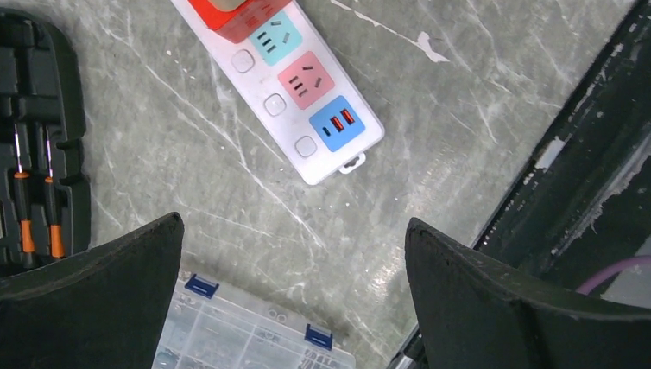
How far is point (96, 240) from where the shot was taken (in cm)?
37.0

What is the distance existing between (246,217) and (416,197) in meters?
0.16

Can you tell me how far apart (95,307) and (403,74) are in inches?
11.33

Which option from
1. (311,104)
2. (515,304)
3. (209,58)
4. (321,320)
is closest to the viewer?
(515,304)

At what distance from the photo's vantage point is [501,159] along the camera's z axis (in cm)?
33.0

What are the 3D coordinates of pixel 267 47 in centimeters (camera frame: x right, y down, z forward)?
(-4.6, -10.7, 28.7)

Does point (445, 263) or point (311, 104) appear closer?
point (445, 263)

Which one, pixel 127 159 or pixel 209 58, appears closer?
pixel 209 58

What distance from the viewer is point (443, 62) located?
1.027 feet

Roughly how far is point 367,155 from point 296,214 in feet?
0.28

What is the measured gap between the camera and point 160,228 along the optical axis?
0.12 metres

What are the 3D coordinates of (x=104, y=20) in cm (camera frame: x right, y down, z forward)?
(-19.6, -14.5, 31.6)

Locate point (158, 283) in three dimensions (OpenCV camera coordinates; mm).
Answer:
(-55, 33, 121)

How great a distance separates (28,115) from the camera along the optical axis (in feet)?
1.06

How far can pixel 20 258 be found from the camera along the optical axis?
1.159ft

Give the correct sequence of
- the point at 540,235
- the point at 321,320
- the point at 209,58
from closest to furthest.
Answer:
the point at 209,58 < the point at 540,235 < the point at 321,320

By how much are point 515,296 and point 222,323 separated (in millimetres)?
314

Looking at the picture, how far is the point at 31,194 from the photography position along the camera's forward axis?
33.6 cm

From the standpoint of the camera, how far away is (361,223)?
0.35 meters

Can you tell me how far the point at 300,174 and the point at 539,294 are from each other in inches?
9.62

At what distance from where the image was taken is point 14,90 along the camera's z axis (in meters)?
0.31

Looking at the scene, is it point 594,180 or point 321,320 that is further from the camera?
point 321,320

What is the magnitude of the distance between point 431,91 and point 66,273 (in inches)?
11.69
